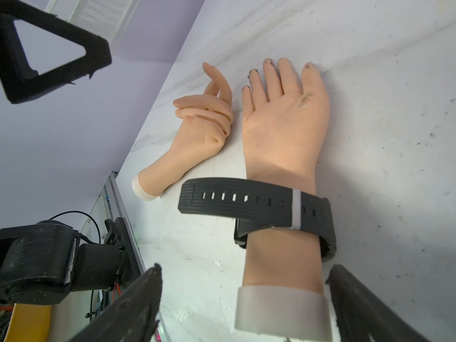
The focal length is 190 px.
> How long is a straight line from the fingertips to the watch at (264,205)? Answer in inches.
1.4 in
